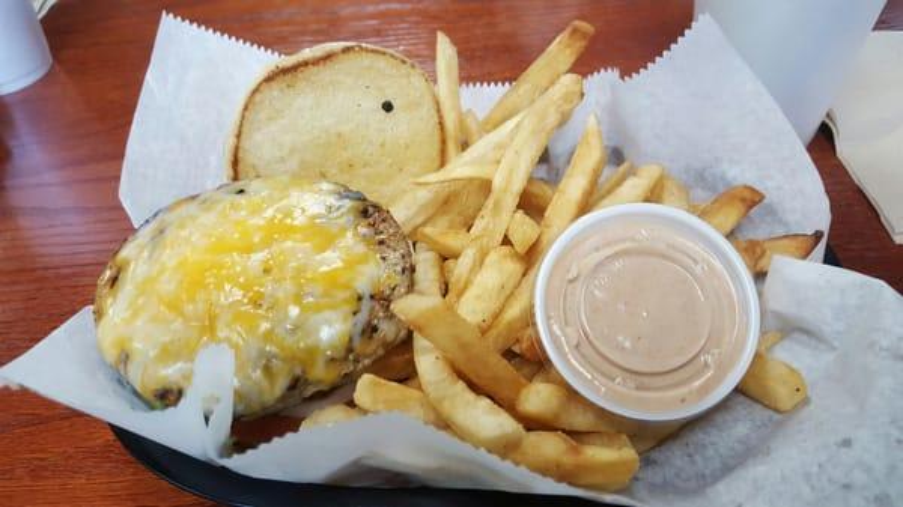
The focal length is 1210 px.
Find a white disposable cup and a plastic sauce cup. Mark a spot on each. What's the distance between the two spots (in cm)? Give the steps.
White disposable cup: at (687, 230), depth ≈ 40.8 cm
Plastic sauce cup: at (671, 306), depth ≈ 39.1 cm
Difference across the image ≈ 2.6 cm
Depth difference = 40.8 - 39.1 = 1.7 cm
Straight-line distance = √(difference across the image² + depth difference²) = √(2.6² + 1.7²) = 3.1 cm
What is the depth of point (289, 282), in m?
0.384
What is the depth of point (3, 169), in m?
0.540
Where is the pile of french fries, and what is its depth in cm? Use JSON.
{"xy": [501, 270], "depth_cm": 39.5}
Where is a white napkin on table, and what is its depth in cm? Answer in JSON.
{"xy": [875, 127], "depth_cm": 52.3}
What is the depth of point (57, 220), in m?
0.511
